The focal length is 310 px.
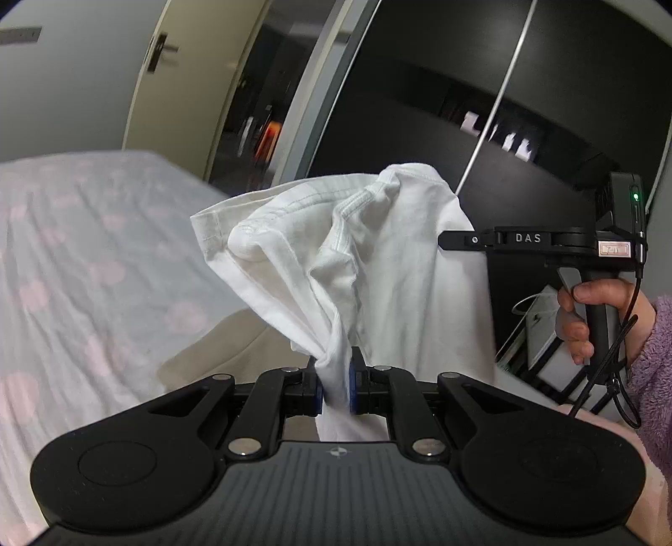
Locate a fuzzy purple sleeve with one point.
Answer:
(651, 361)

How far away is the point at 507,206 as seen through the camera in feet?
4.292

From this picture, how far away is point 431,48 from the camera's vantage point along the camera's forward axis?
125.1 cm

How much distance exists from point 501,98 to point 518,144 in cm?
24.3

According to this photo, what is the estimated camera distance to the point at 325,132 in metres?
1.684

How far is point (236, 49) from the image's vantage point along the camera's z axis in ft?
5.458

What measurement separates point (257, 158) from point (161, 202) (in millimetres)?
2870

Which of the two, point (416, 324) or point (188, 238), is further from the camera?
point (188, 238)

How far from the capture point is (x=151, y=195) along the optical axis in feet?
2.449

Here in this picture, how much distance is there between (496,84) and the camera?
1.158 m

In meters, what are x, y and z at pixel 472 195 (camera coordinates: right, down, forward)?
(0.653, -0.411, 1.385)

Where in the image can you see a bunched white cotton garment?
(336, 252)

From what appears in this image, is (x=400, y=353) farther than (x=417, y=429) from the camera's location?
Yes

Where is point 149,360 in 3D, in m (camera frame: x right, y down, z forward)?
(-0.244, 0.104, 0.347)

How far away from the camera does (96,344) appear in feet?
1.055

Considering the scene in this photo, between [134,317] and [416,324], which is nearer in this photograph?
[416,324]

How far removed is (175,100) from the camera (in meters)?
1.559

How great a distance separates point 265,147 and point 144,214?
9.770ft

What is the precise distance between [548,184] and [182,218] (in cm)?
148.9
